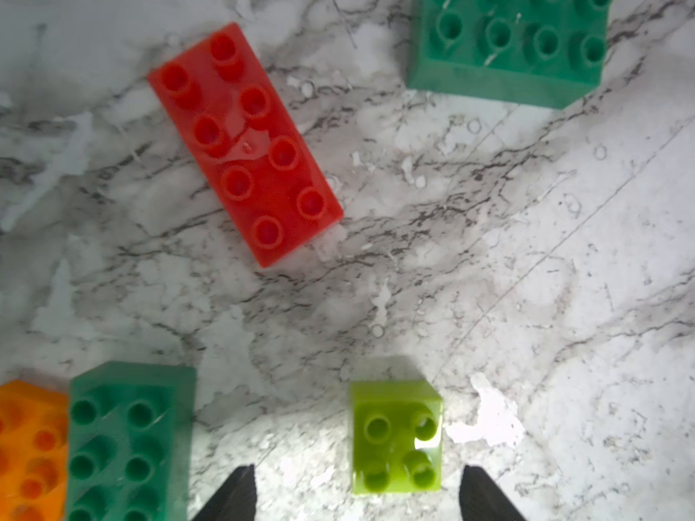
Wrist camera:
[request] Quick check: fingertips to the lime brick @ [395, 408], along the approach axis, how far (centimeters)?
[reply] 2.1 cm.
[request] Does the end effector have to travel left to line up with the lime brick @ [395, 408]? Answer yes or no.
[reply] No.
